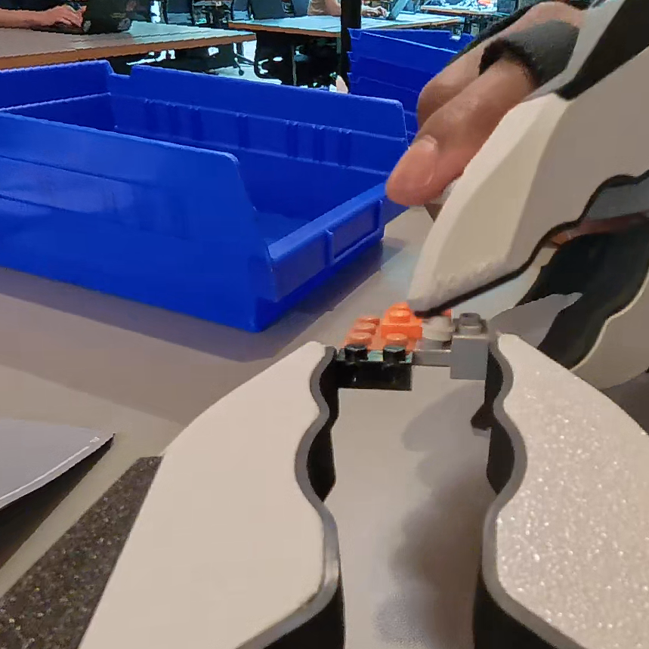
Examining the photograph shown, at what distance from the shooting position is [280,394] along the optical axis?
0.11 metres

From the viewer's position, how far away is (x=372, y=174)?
0.49m

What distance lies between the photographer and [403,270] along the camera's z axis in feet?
1.49

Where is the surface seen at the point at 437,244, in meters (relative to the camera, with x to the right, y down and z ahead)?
(0.025, -0.017, 0.131)

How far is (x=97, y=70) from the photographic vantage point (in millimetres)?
582

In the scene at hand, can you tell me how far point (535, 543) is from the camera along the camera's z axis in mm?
72

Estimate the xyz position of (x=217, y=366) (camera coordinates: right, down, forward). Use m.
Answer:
(-0.054, 0.025, 0.338)

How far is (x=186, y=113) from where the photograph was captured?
562 millimetres

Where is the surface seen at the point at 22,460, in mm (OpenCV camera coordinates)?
(-119, 57, 260)

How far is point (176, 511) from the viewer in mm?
85

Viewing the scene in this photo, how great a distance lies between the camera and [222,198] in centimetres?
32.4

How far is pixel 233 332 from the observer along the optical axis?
37.1cm
